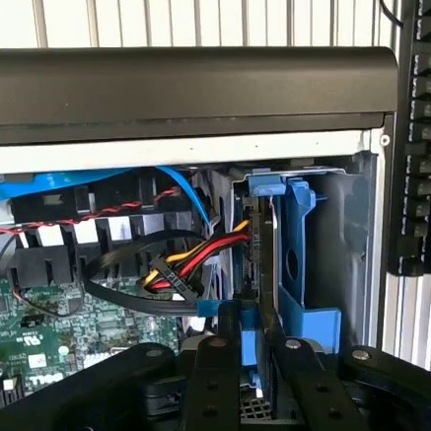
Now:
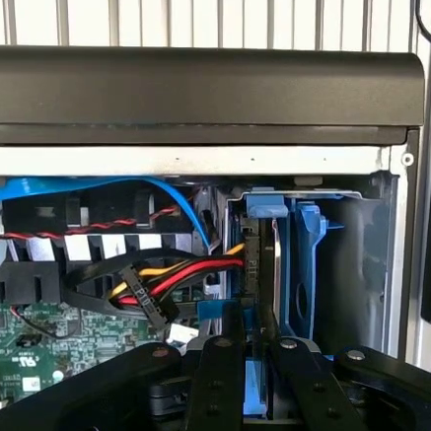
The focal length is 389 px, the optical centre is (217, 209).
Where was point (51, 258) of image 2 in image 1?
[60, 243]
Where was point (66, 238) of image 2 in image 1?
[78, 223]
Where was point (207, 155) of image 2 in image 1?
[217, 144]
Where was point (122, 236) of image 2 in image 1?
[127, 217]
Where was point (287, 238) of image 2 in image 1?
[278, 209]
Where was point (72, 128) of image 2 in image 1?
[96, 126]
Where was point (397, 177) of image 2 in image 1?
[376, 155]
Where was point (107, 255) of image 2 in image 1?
[113, 237]
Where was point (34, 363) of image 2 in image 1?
[38, 341]
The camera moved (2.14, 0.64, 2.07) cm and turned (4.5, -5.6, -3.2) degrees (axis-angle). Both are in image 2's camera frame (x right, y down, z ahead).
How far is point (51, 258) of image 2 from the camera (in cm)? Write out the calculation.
Same point in image 1: (60, 243)
Lens distortion: small
Without the rotation = (60, 243) rotated by (-4.5, 5.6, 3.2) degrees = (99, 265)
Parallax in x = 99 − 51 = 48 px
Pixels from centre = 99 − 217 = -118 px
Depth = (focal length × move right − pixels from centre × move ahead) / parallax = (389 × 2.14 − (-118) × 2.07) / 48 = (832.46 − (-244.26)) / 48 = 1076.72 / 48 = 22.4 cm
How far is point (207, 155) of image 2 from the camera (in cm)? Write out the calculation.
Same point in image 1: (217, 144)
Lens distortion: small
Without the rotation = (217, 144) rotated by (-4.5, 5.6, 3.2) degrees = (258, 176)
Parallax in x = 258 − 207 = 51 px
Pixels from centre = 258 − 217 = 41 px
Depth = (focal length × move right − pixels from centre × move ahead) / parallax = (389 × 2.14 − 41 × 2.07) / 51 = (832.46 − 84.87) / 51 = 747.59 / 51 = 14.7 cm
